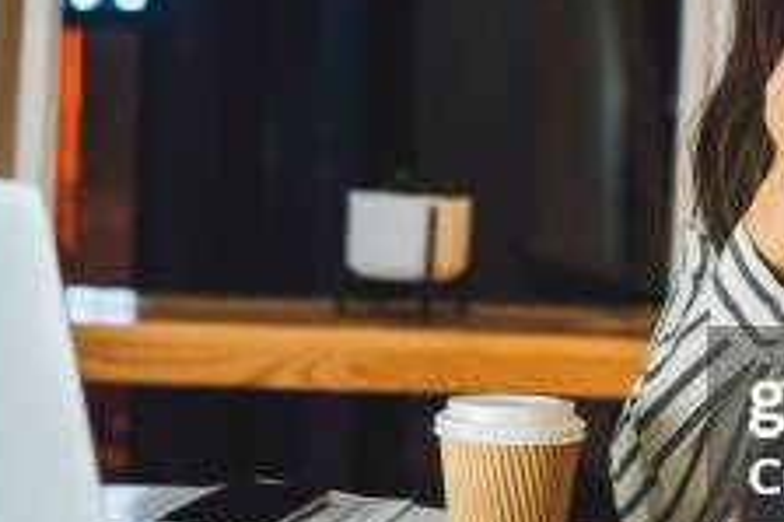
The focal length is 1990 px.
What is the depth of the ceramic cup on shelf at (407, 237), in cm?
242.6
